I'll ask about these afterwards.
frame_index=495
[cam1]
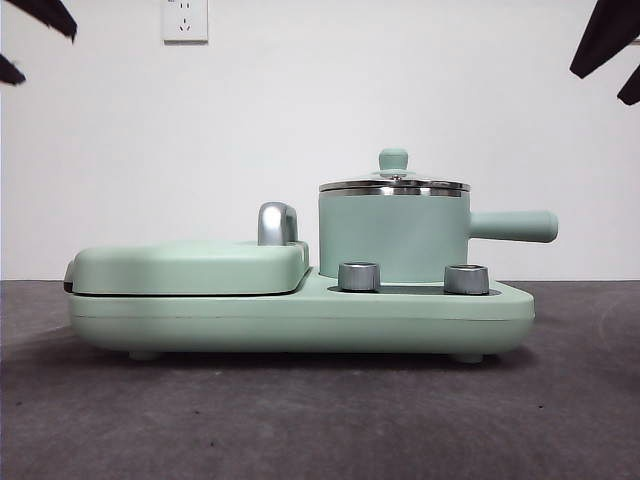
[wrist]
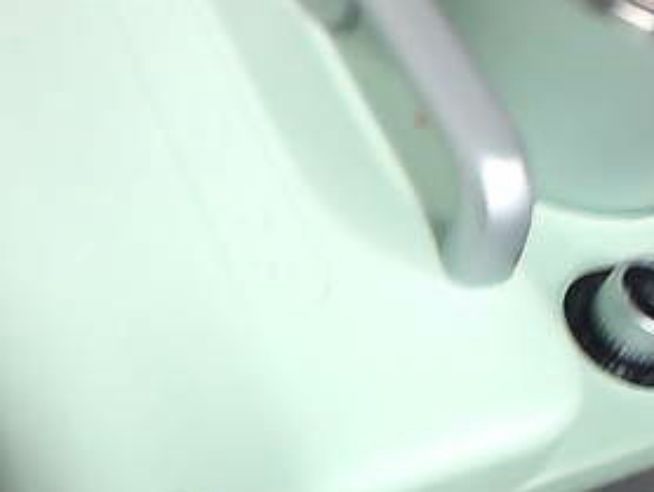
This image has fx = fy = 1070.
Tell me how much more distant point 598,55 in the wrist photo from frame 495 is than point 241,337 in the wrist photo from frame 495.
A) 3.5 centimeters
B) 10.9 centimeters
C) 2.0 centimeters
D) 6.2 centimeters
D)
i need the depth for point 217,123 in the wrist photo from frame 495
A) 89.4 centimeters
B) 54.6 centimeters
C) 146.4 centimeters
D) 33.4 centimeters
D)
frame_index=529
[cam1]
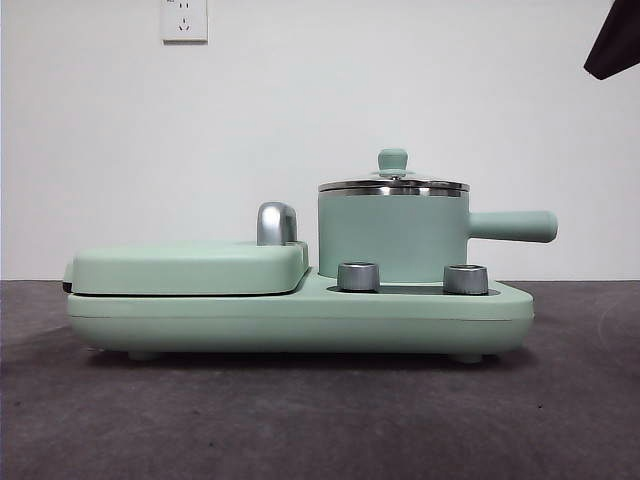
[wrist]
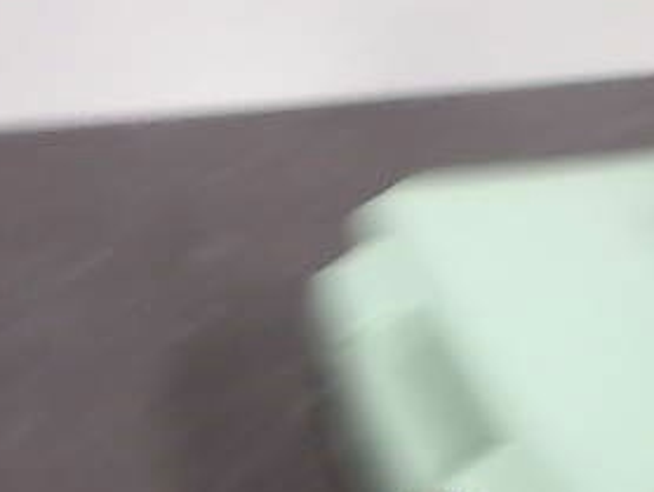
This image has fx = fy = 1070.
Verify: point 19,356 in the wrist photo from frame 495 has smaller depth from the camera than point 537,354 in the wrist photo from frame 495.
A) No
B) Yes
B)
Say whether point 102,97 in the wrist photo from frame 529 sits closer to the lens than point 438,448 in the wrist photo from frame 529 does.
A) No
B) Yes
A)
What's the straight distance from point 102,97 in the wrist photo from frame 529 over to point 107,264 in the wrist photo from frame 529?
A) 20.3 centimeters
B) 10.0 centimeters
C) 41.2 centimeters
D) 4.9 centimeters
A)
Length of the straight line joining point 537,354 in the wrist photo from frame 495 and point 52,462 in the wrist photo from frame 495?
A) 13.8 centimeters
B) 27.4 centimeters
A)
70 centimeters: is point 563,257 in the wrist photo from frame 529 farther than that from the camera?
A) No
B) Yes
A)
